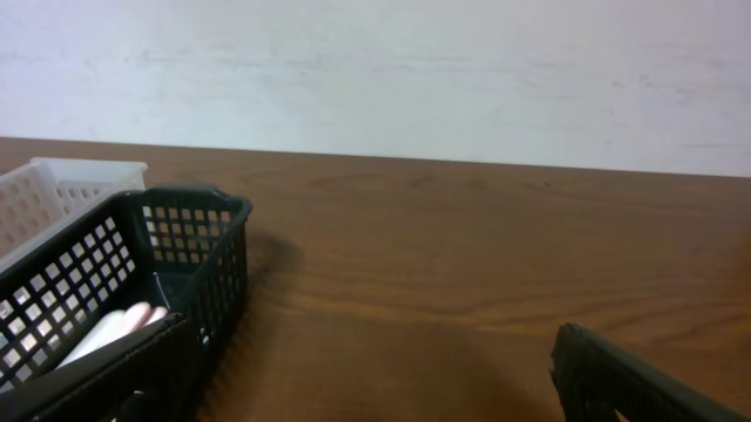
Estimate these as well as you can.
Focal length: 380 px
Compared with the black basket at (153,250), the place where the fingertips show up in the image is lower.
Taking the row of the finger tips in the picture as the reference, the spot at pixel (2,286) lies above it.
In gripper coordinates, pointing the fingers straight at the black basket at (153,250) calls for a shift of 20.2 cm to the left and 10.7 cm down.
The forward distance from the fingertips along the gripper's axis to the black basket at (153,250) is 22.6 cm.
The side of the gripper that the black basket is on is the left.
